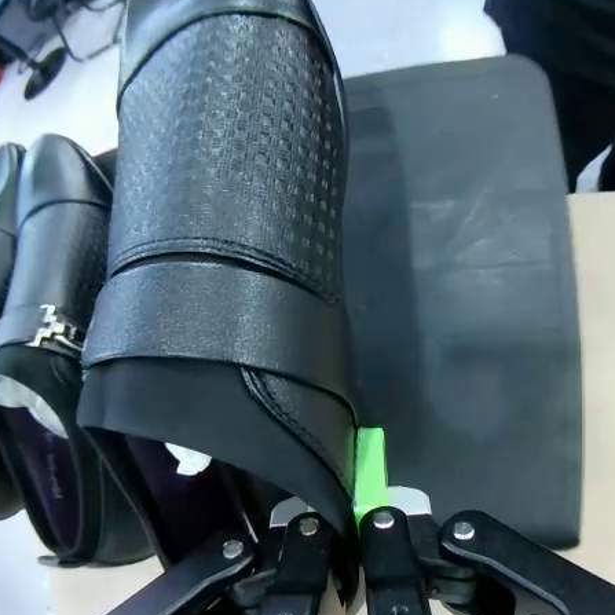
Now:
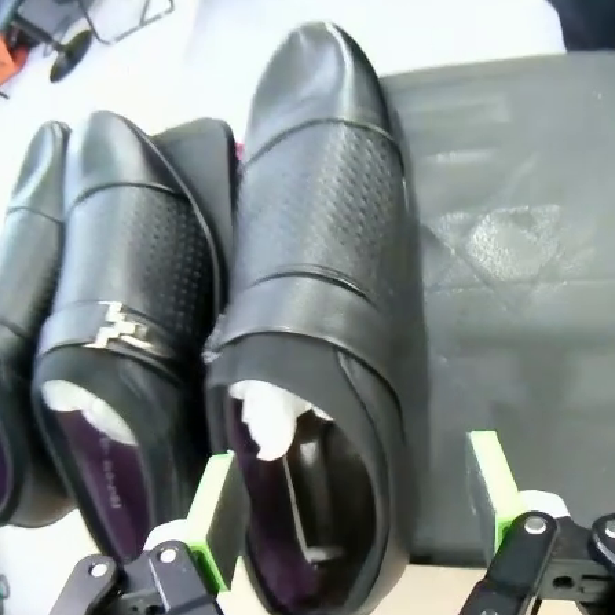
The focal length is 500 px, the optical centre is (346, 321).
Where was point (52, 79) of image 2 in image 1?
[27, 96]
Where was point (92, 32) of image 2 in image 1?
[66, 49]
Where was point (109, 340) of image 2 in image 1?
[43, 339]
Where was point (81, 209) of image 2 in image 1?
[30, 224]
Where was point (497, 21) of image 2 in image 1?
[460, 35]
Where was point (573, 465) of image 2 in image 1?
[479, 458]
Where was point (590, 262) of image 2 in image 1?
[487, 260]
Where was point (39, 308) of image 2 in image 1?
out of view
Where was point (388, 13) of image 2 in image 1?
[354, 29]
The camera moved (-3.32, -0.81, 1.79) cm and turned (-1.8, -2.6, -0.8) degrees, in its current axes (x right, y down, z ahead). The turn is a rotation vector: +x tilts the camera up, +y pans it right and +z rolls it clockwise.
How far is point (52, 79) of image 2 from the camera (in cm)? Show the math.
In image 1: (27, 96)
Lens distortion: too large to triangulate
Depth ~ 220.1 cm
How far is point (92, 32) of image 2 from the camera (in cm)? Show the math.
In image 1: (66, 49)
Lens distortion: too large to triangulate
Depth ~ 204.8 cm
